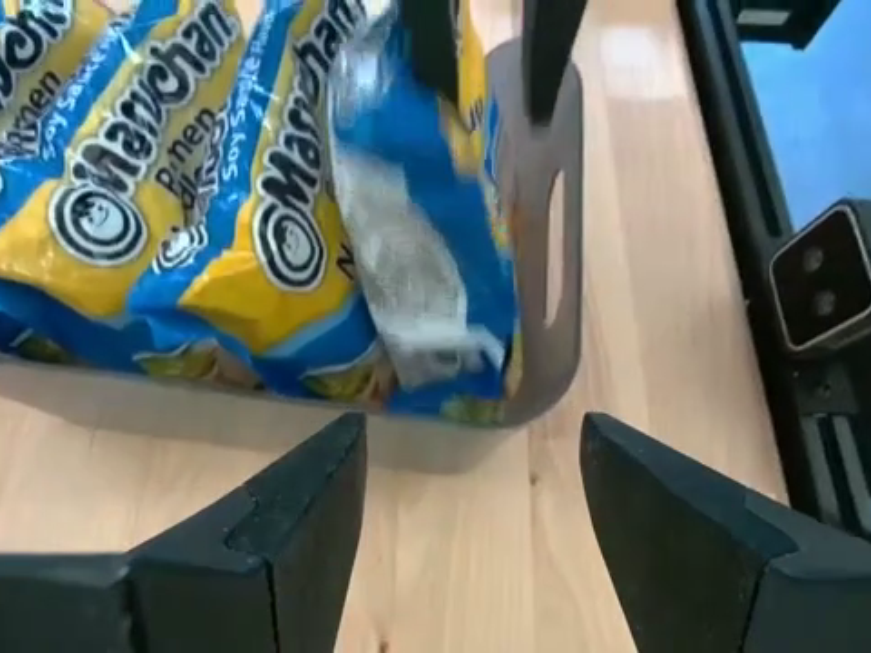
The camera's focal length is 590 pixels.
(1) Which is closer to the hand's fingertips, the dark grey tray seen at (550, 345) or the end packet seen at (411, 254)? Return JSON.
Solution: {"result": "end packet"}
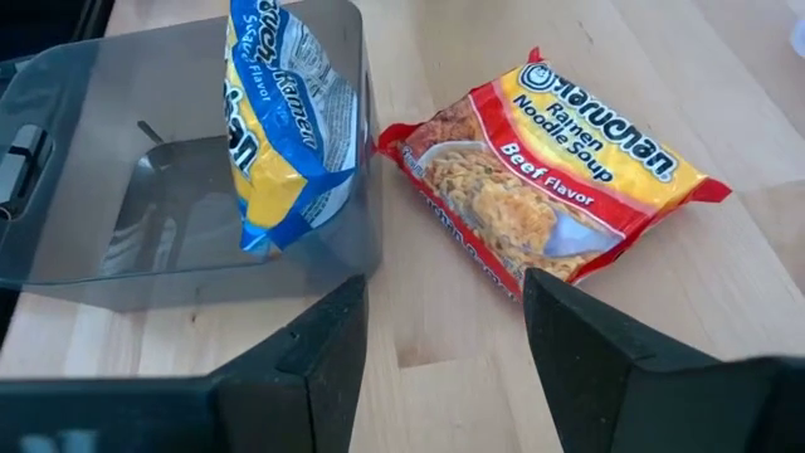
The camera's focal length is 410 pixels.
(2) Which is closer to the hand's fingertips, the red beef packet seen at (552, 170) or the blue-banded packet seen at (279, 120)? Return JSON.
Solution: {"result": "blue-banded packet"}
